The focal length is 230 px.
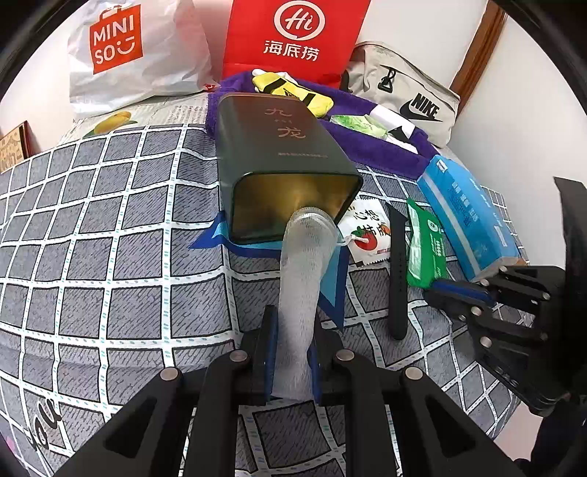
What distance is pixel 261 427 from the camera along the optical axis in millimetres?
87

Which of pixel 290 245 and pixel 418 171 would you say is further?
pixel 418 171

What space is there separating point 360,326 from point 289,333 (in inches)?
2.14

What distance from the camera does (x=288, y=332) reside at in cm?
10.7

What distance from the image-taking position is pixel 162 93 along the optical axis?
0.236m

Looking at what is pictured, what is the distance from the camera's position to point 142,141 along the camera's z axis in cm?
16.3

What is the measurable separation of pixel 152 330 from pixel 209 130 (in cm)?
18.4

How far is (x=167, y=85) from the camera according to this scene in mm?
225

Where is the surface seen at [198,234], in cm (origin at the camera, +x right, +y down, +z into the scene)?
(-6.2, -1.4, 14.4)

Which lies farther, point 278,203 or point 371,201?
point 371,201

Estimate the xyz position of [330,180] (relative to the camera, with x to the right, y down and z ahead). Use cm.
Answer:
(2.3, -4.2, 12.2)

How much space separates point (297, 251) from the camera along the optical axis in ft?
0.392

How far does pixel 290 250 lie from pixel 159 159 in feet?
0.478

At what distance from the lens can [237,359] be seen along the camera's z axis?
0.239ft

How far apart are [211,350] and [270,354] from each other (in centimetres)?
4.5

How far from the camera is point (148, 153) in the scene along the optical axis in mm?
162

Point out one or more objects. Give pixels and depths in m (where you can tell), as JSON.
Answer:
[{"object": "dark green tin", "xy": [279, 139], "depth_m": 0.121}, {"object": "long white mesh pouch", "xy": [305, 264]}]

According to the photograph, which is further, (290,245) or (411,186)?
(411,186)
